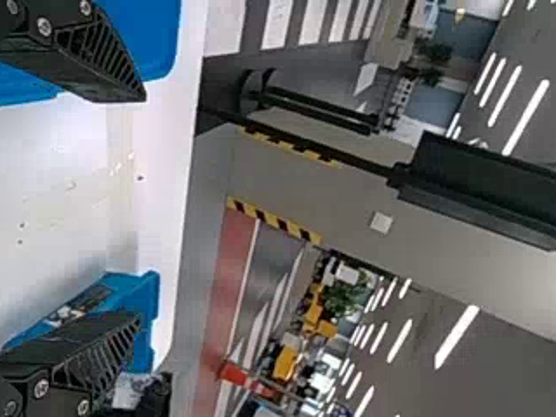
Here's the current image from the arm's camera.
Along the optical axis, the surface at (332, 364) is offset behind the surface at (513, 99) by 249 cm.
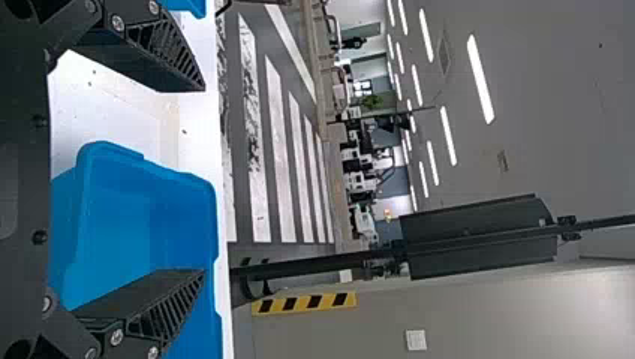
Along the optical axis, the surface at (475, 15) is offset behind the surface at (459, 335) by 218 cm.
